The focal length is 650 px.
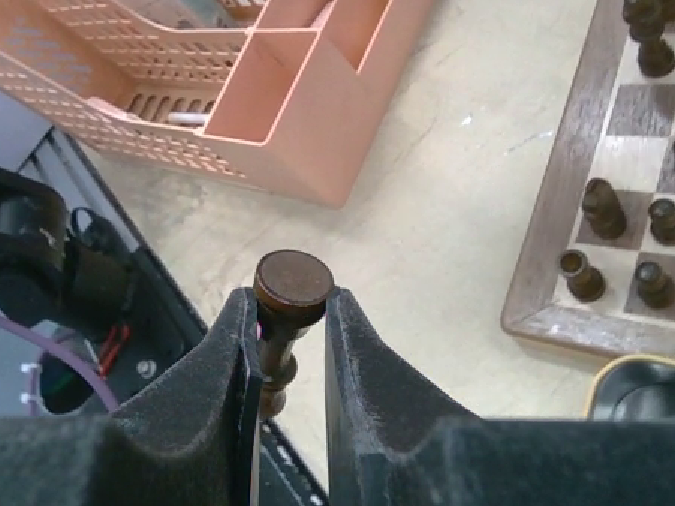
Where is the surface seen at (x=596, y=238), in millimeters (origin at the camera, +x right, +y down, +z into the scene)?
(126, -7, 323)

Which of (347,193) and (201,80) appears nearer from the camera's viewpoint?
(347,193)

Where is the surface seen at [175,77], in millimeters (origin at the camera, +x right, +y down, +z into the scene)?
(-150, -163, 591)

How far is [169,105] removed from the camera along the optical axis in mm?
611

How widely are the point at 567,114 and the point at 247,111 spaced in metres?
0.205

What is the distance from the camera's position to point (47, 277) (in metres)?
0.431

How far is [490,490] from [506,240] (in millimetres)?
355

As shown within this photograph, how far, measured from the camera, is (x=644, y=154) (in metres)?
0.327

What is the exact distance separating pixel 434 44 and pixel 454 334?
0.706ft

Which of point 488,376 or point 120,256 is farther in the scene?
point 120,256

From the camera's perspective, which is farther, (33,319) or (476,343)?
(33,319)

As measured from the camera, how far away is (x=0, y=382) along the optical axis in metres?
0.584

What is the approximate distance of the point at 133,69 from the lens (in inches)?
24.27

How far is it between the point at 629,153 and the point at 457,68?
151 millimetres

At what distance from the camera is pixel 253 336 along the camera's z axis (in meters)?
0.111

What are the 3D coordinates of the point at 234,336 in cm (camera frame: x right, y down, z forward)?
(-1.7, 1.4, 10.8)

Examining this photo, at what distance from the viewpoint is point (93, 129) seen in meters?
0.562

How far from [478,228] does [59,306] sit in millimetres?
295

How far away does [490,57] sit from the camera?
1.419 feet

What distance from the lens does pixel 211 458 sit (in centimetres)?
5.8

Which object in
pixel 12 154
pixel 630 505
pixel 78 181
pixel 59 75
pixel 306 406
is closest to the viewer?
pixel 630 505

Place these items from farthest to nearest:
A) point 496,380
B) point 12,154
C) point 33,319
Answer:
point 12,154, point 33,319, point 496,380

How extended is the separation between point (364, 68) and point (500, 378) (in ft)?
0.722
